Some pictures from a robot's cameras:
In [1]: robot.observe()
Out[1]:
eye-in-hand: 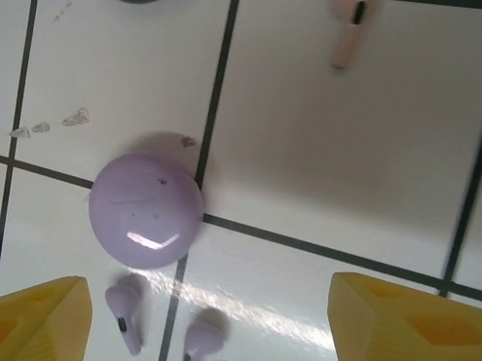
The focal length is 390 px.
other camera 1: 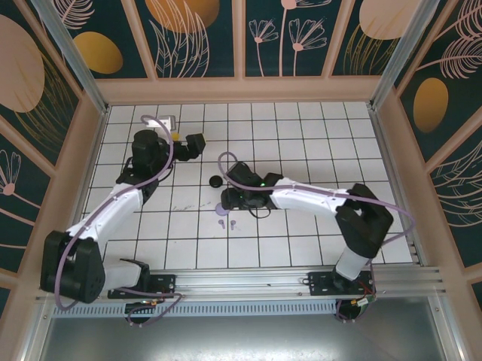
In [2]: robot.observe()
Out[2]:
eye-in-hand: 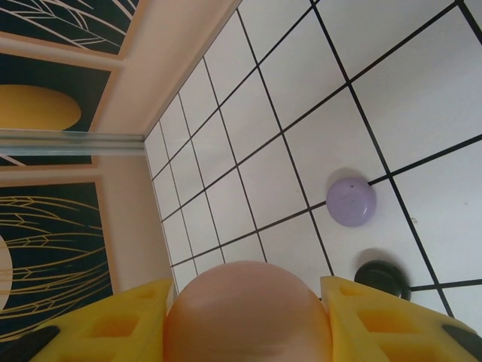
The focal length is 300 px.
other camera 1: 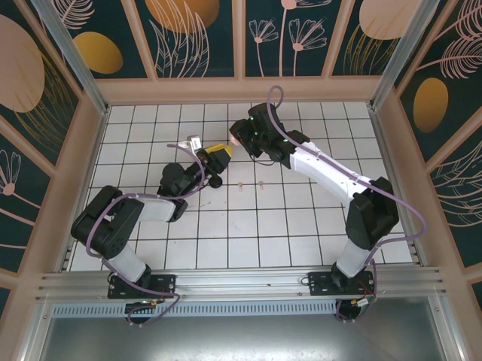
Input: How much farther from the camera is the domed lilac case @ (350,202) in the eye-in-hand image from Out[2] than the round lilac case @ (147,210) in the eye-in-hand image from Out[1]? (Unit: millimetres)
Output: 130 millimetres
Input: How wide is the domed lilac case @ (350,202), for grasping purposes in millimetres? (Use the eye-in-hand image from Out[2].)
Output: About 48 millimetres
